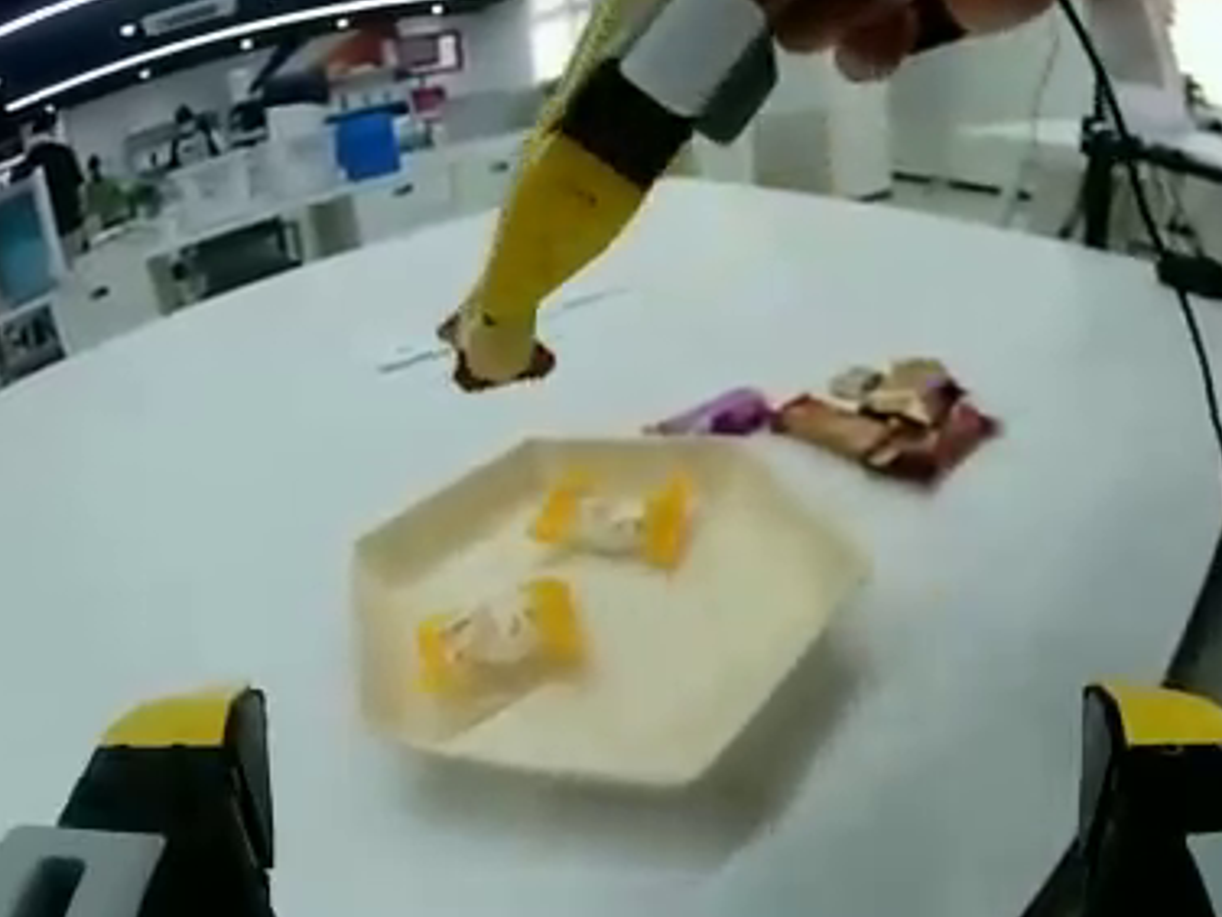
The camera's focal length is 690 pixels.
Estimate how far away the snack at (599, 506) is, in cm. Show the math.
Real size ≈ 7.0 cm
Opposite edges: (550, 496), (690, 526)
Size in the image = √((690 - 550)² + (526 - 496)²) = 143 px
Distance = focal length · real size / size in the image = 690 · 7.0 / 143 = 33.8 cm
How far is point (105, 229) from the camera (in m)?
4.055
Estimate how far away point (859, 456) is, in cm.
37.1
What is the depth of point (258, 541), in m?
0.358
